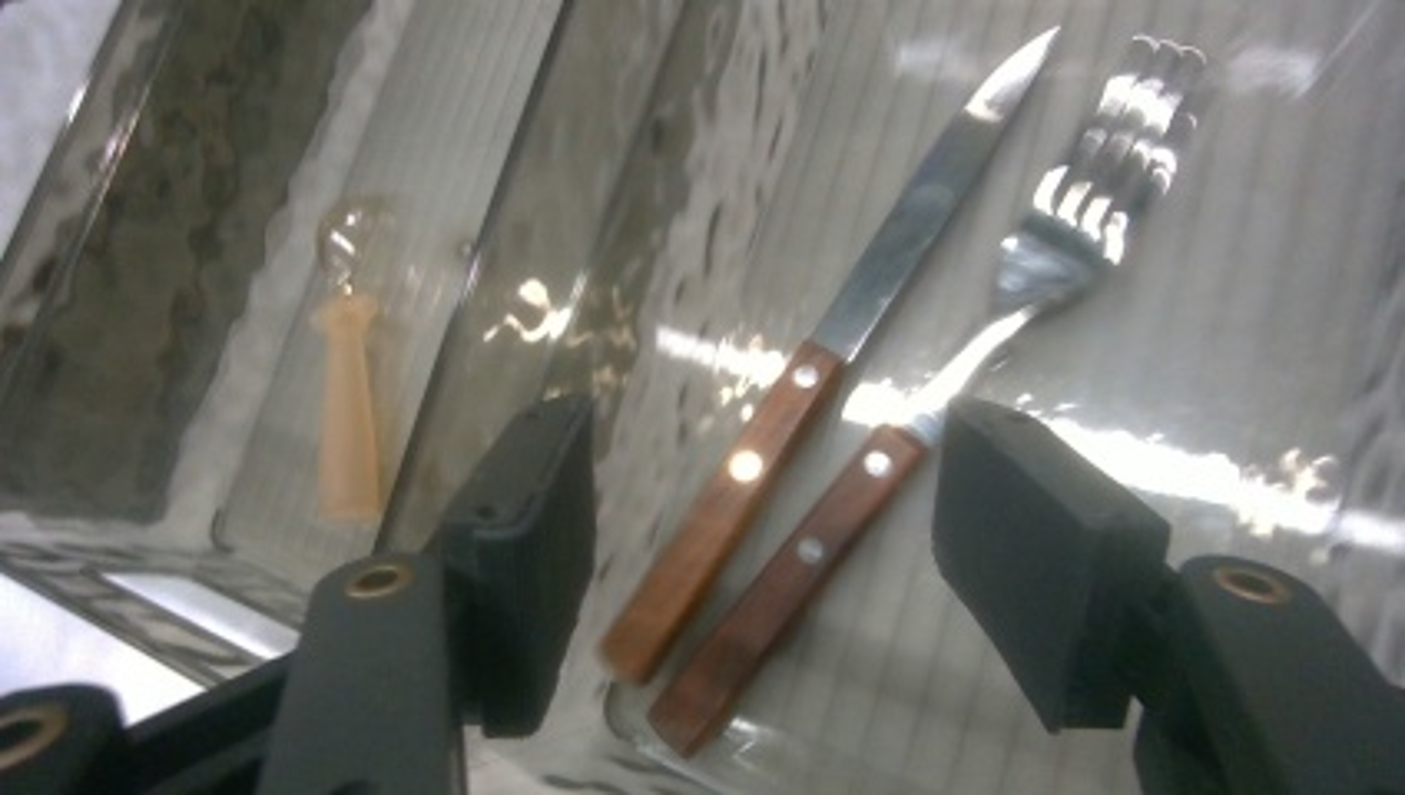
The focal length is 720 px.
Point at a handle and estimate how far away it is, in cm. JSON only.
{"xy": [690, 713], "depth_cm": 18.2}
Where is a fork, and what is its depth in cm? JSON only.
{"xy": [1065, 246], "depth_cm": 18.8}
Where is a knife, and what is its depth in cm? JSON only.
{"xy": [664, 601], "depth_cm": 18.8}
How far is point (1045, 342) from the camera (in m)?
0.184
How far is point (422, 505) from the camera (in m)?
0.154
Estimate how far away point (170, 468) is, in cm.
28.1
